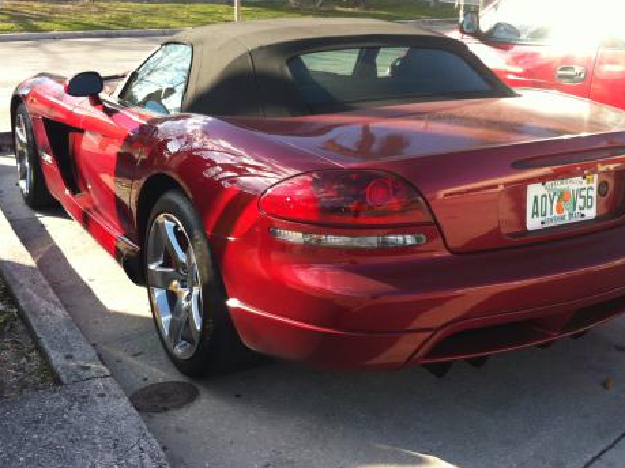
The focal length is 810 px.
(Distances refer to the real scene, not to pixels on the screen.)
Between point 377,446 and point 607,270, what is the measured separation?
102 cm

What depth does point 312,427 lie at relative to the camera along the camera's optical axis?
3.04m

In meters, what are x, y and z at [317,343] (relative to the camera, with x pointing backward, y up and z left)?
(-2.68, -0.36, -0.02)

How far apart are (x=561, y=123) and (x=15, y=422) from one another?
7.47 feet

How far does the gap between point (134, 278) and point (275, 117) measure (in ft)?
3.70

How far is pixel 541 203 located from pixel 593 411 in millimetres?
900

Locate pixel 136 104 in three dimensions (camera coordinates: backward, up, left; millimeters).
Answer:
(-4001, 643, 869)

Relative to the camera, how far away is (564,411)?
3.14 metres

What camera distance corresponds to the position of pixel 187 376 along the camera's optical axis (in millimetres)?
3333

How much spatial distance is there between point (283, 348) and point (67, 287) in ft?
6.42

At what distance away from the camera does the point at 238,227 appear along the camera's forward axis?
2.83m

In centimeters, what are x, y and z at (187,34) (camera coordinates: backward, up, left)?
(-400, 99, 62)

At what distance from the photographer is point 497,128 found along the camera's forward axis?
2986 mm

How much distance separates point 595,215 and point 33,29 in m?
16.5

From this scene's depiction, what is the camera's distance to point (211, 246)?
2986mm

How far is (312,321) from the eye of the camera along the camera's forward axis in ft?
8.70

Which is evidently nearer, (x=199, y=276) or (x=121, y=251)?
(x=199, y=276)

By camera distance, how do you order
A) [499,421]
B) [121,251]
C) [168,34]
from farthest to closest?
1. [168,34]
2. [121,251]
3. [499,421]

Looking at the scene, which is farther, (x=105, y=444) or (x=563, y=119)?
(x=563, y=119)

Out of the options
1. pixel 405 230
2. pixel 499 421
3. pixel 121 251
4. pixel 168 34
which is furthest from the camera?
pixel 168 34

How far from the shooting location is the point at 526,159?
9.07ft

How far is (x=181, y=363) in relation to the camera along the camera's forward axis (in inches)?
131
